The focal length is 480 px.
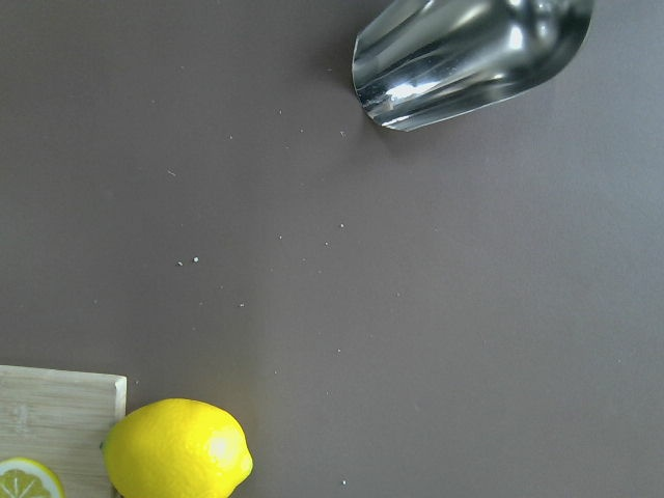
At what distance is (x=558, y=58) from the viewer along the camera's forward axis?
294 mm

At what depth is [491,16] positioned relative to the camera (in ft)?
0.995

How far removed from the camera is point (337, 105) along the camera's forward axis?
0.330 metres

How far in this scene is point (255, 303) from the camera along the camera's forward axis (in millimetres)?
335

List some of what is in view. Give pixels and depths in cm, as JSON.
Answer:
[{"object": "metal scoop", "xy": [467, 57], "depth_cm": 30.6}]

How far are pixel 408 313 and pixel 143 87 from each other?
0.240 m

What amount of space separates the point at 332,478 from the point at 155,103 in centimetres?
29.0

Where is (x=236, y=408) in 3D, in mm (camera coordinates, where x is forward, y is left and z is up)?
(338, 68, -113)

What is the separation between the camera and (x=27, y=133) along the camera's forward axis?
0.325 metres

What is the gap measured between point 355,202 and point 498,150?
10.6 cm

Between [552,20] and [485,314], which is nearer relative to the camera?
[552,20]

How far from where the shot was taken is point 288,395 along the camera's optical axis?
0.339 m

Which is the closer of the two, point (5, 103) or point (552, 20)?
point (552, 20)

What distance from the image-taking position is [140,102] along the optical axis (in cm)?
32.6

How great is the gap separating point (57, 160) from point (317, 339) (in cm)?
21.7

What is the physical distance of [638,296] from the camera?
0.342m

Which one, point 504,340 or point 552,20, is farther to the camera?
point 504,340

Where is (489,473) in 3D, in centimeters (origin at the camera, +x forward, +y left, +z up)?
(34.5, -11.2, -16.3)
